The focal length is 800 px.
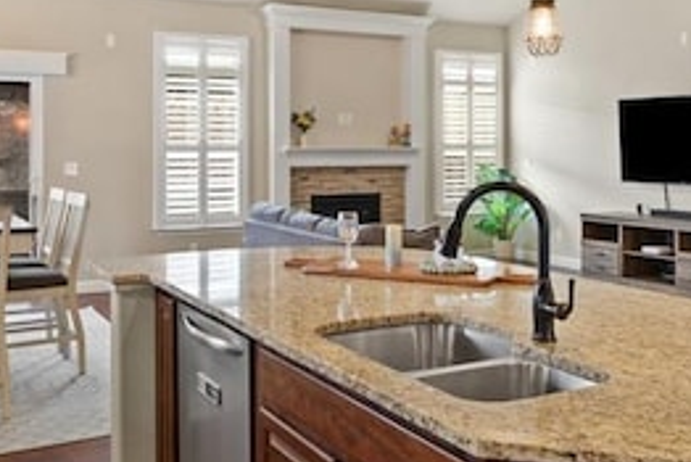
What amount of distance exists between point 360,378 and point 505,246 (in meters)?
7.27

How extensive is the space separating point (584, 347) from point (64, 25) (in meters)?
6.14

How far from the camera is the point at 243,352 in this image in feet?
7.13

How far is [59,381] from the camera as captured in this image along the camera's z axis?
180 inches

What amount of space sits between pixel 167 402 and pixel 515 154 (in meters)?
7.07

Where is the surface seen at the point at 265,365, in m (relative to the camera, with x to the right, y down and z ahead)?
(-0.21, 0.34, 2.07)

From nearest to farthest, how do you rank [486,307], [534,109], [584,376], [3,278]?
[584,376] → [486,307] → [3,278] → [534,109]

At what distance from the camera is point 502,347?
2012 mm

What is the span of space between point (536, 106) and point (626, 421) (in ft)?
25.4

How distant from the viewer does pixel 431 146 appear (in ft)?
28.8

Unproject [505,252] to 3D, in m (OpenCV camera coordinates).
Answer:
(1.68, 0.19, 8.69)

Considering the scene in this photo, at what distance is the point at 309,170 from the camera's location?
8.03 m

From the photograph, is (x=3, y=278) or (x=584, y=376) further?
(x=3, y=278)

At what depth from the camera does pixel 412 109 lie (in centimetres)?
849

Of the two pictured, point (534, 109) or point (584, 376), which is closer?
point (584, 376)

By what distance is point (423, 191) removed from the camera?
8.67 meters

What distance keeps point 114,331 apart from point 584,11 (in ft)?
21.7

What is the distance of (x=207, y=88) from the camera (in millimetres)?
7500

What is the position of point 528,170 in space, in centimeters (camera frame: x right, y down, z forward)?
(201, -70, 896)

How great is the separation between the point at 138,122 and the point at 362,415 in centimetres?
605

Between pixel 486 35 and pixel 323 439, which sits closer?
pixel 323 439

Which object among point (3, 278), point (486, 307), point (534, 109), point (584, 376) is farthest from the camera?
point (534, 109)

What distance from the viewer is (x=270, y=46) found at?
7.68 metres
